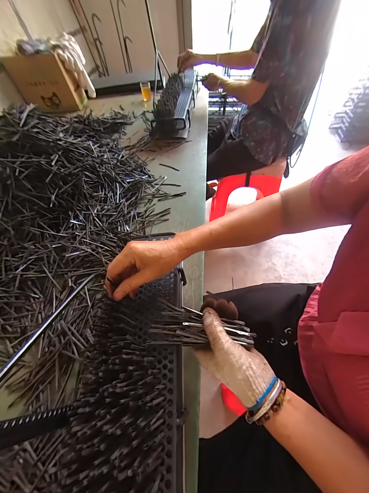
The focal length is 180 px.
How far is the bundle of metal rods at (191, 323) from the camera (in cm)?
27.9
